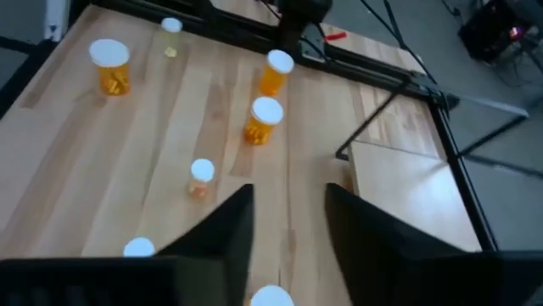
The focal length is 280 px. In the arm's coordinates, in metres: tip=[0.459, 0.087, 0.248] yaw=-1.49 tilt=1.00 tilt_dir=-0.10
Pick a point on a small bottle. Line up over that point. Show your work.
Small bottle: pixel (202, 169)
Going straight down, the gripper lands at: (219, 292)
Offset right in the picture ≈ -0.039 m
Offset up in the picture ≈ 0.117 m
Picture right, in the arm's axes = (cos(yaw), sin(yaw)) = (cos(-1.49), sin(-1.49)) = (0.081, -0.997)
Picture up, in the arm's axes = (-sin(yaw), cos(yaw)) = (0.997, 0.081)
Move = offset right · picture right + offset up · picture up = -0.039 · (0.081, -0.997) + 0.117 · (0.997, 0.081) = (0.113, 0.048) m
New position = tip + move = (0.459, 0.087) + (0.113, 0.048) = (0.572, 0.135) m
Distance to move = √(0.113² + 0.048²) = 0.123 m
Lined up before the move (within 0.02 m)? 0.123 ≥ 0.02, so no
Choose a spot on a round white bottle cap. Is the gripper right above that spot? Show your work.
Round white bottle cap: pixel (280, 59)
Going straight down, the gripper lands at: (219, 292)
Offset right in the picture ≈ 0.056 m
Offset up in the picture ≈ 0.338 m
Picture right, in the arm's axes = (cos(yaw), sin(yaw)) = (cos(-1.49), sin(-1.49)) = (0.081, -0.997)
Picture up, in the arm's axes = (-sin(yaw), cos(yaw)) = (0.997, 0.081)
Move = offset right · picture right + offset up · picture up = 0.056 · (0.081, -0.997) + 0.338 · (0.997, 0.081) = (0.342, -0.028) m
New position = tip + move = (0.459, 0.087) + (0.342, -0.028) = (0.801, 0.059) m
Distance to move = √(0.342² + (-0.028)²) = 0.343 m
Lined up (within 0.02 m)? 0.343 ≥ 0.02, so no
